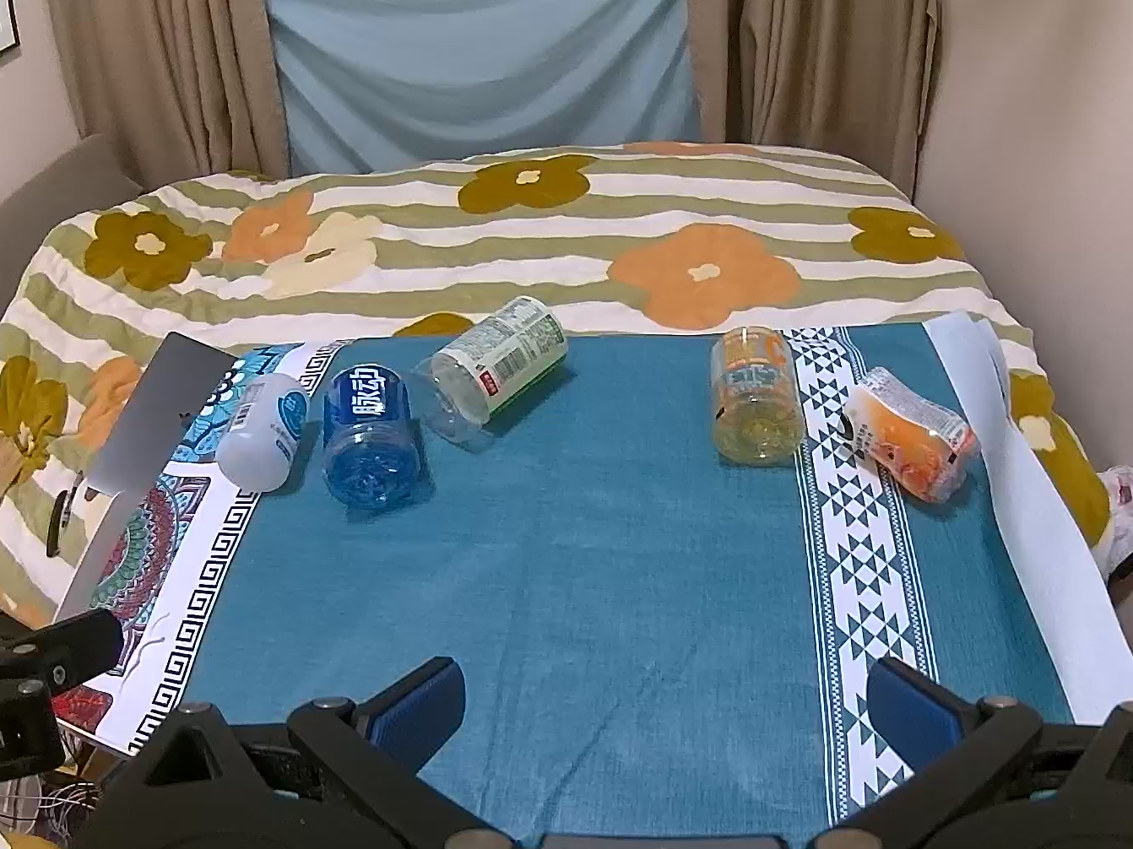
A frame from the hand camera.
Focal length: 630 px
To centre the white bottle seen at x=255, y=454 by trimming the frame, which side should I trim, left or right? Return JSON.
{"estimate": "right"}
In the camera view, does sliding the yellow bottle seen at x=757, y=413 toward the white bottle seen at x=255, y=454 mean moving it left or right? Return JSON.
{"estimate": "left"}
